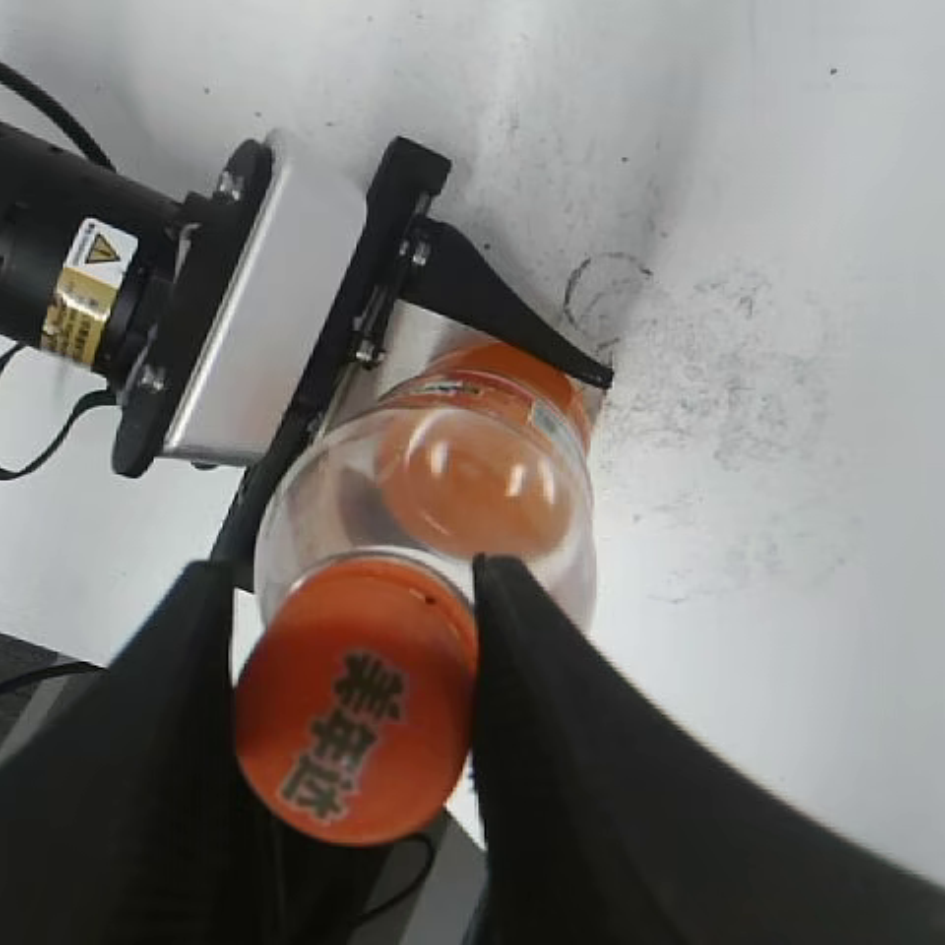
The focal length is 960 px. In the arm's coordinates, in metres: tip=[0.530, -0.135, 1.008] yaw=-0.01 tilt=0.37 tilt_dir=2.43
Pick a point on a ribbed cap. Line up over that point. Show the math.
Ribbed cap: at (357, 733)
Where the gripper would land: (357, 637)
Error right in the image ~ 0.004 m
Error up in the image ~ -0.005 m
Image right, in the arm's axes = (cos(yaw), sin(yaw)) = (cos(-0.01), sin(-0.01)) = (1.000, -0.010)
Image up, in the arm's axes = (-sin(yaw), cos(yaw)) = (0.010, 1.000)
Move = error right * image right + error up * image up = 0.004 * (1.000, -0.010) + (-0.005) * (0.010, 1.000) = (0.004, -0.005) m
New position = tip + move = (0.530, -0.135) + (0.004, -0.005) = (0.534, -0.140) m
Distance to move = sqrt(0.004**2 + (-0.005)**2) = 0.006 m
Lined up to begin with (within 0.02 m)? 0.006 < 0.02, so yes
